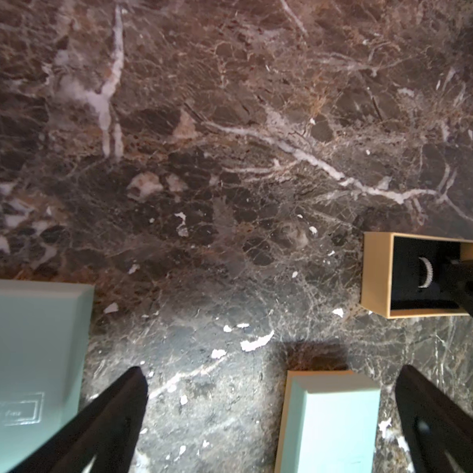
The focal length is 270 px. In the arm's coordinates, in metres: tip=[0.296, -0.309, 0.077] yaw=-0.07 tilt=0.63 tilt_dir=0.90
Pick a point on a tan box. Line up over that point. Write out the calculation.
Tan box: pixel (378, 240)
Where the gripper would land: (227, 328)
Gap right in the picture ~ 0.096 m
Gap up in the picture ~ 0.046 m
Picture right, in the arm's axes = (cos(yaw), sin(yaw)) = (cos(-0.07), sin(-0.07)) = (0.998, -0.070)
Picture up, in the arm's axes = (-sin(yaw), cos(yaw)) = (0.070, 0.998)
Move = gap right * picture right + gap up * picture up = 0.096 * (0.998, -0.070) + 0.046 * (0.070, 0.998) = (0.099, 0.039) m
New position = tip + move = (0.296, -0.309) + (0.099, 0.039) = (0.395, -0.270) m
Length of the move = sqrt(0.099**2 + 0.039**2) = 0.106 m
Lined up before moving (within 0.02 m)? 0.106 >= 0.02, so no
